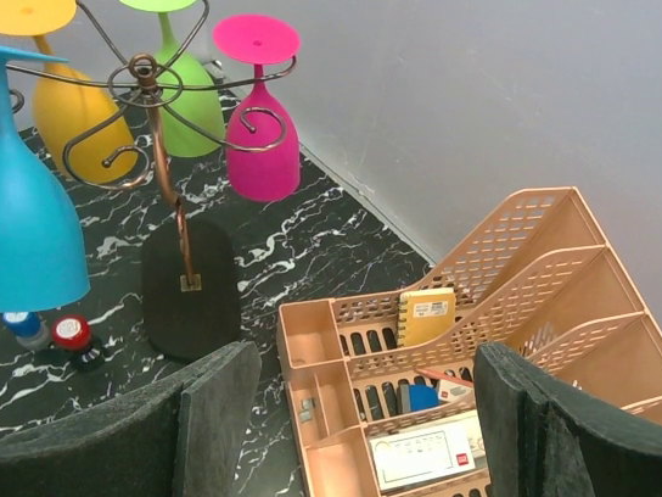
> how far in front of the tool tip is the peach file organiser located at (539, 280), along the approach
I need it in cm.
26.3 centimetres
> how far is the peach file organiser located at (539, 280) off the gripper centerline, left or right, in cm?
right: 17.9 centimetres
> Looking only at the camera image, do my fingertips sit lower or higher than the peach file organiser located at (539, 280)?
lower
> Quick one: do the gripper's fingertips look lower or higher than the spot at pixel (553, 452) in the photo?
higher
